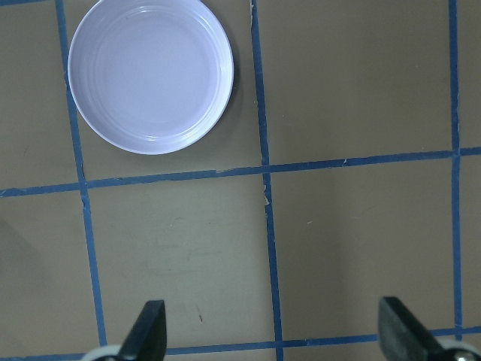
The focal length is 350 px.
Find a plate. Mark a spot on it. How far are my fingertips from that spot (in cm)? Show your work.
Where the fingertips would meet: at (269, 307), depth ≈ 16.0 cm
Plate: at (151, 64), depth ≈ 44.0 cm
Forward = object depth - fingertip depth = 44.0 - 16.0 = 28.0 cm
Right of the fingertips ≈ -12.7 cm
Down from the fingertips ≈ -20.6 cm
Distance = sqrt(forward^2 + right^2 + down^2) = sqrt(28.0^2 + (-12.7)^2 + (-20.6)^2) = 37.0 cm
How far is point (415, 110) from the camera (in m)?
0.438
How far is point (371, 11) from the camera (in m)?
0.427
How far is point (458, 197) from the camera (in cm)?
44.8
